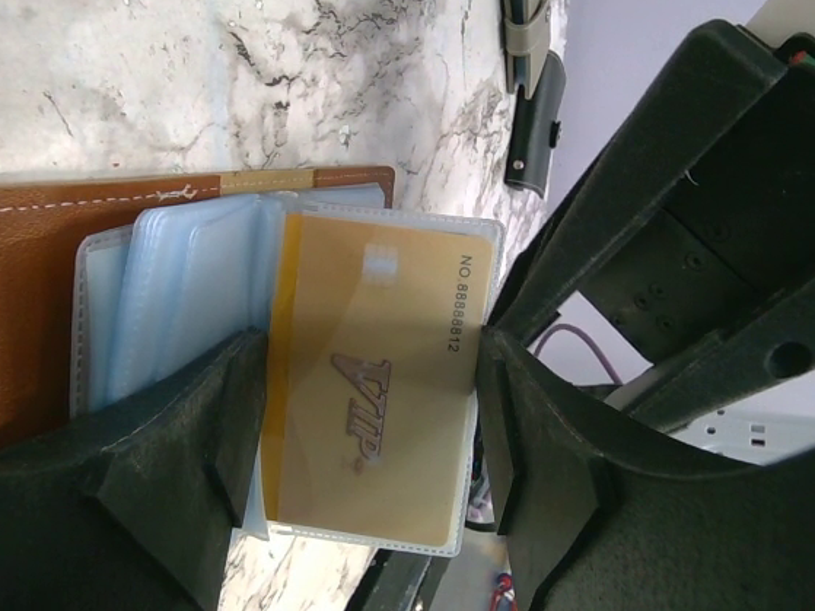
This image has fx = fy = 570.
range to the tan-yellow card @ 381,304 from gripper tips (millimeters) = 12
